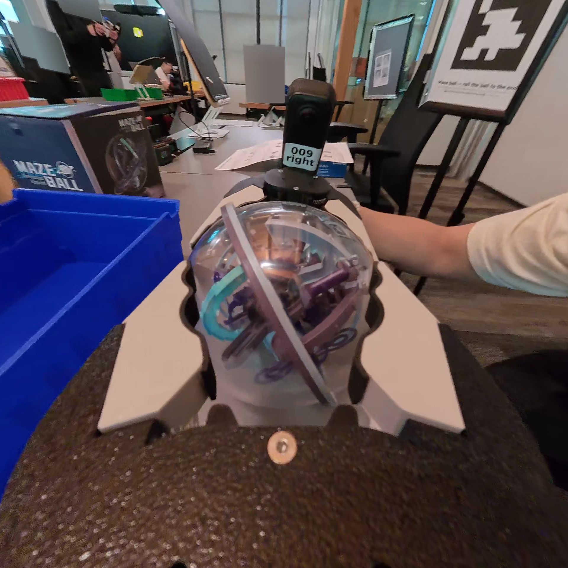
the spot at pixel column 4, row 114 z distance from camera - 0.348 meters
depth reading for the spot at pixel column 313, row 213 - 0.156 meters
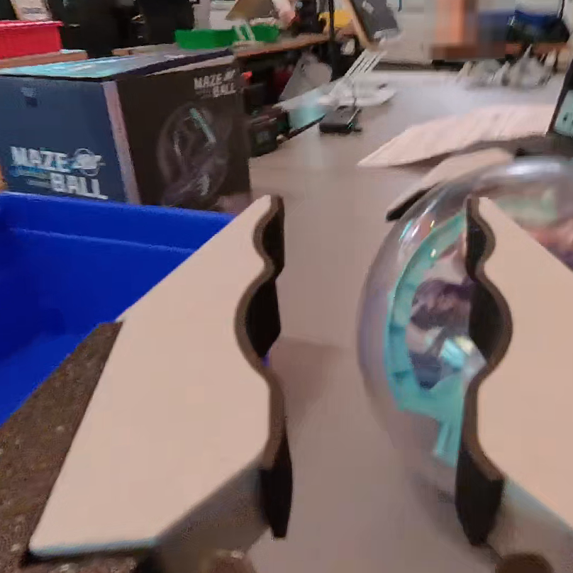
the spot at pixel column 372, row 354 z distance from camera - 0.229 meters
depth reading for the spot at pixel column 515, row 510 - 0.066 meters
